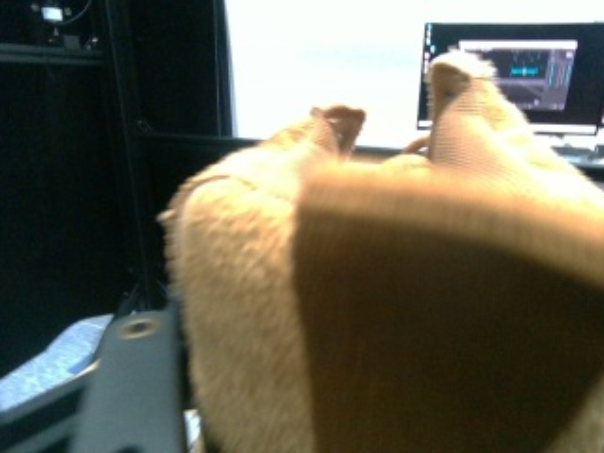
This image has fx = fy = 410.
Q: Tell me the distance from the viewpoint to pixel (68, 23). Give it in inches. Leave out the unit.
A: 44.3
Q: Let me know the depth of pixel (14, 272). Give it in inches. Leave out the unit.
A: 46.2
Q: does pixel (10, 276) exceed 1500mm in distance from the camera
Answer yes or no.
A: No.
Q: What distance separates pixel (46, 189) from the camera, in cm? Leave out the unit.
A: 120.7
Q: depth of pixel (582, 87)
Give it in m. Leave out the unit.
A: 1.262
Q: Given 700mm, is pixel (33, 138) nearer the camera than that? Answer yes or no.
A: No.
